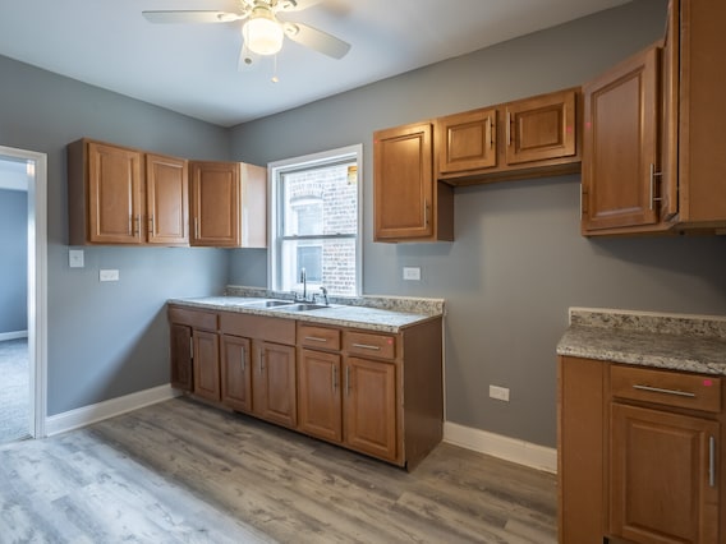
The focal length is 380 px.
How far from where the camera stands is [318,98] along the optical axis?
3401 millimetres

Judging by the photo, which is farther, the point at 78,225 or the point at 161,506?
the point at 78,225

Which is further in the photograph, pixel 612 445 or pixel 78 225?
pixel 78 225

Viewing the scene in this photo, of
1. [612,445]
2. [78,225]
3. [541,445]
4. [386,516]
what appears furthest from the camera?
[78,225]

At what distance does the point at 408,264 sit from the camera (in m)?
2.93

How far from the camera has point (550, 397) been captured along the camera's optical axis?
2.38 metres

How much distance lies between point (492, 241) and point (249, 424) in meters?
2.37

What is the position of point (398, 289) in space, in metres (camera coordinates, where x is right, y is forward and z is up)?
(0.28, 2.99, -0.14)

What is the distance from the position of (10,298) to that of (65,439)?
16.9ft

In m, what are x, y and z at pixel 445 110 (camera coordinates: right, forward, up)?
(0.60, 2.75, 1.18)

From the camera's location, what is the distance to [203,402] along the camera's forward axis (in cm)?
357

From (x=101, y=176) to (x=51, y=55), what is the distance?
860 millimetres

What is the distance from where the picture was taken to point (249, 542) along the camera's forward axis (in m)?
1.79

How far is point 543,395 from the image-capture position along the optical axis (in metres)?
2.41

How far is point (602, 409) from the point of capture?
5.30 feet

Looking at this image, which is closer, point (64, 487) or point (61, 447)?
point (64, 487)

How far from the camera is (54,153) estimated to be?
2961 millimetres

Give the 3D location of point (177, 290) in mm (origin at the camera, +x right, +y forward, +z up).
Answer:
(-1855, 3797, -186)

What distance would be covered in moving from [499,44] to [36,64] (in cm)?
336

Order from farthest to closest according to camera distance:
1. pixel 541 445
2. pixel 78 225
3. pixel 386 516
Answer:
1. pixel 78 225
2. pixel 541 445
3. pixel 386 516

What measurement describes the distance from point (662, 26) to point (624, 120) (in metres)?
0.81

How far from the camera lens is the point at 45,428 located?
2910 millimetres

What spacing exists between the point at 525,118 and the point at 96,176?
3.05 metres
